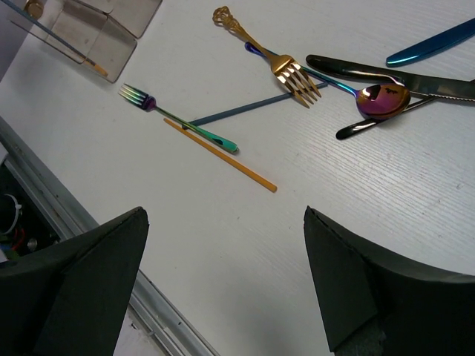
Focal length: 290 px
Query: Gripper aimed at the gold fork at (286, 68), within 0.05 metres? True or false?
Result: False.
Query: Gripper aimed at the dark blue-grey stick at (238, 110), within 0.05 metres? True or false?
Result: False.
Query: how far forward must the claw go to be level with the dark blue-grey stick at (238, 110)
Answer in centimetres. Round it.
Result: Approximately 21 centimetres.
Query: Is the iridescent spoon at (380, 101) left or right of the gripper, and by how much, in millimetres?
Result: Approximately 142 millimetres to the right.
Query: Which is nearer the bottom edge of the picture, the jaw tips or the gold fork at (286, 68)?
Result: The jaw tips are closer to the bottom edge than the gold fork at (286, 68).
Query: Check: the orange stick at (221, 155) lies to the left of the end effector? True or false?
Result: True.
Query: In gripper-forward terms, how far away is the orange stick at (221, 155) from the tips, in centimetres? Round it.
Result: 17 centimetres more.
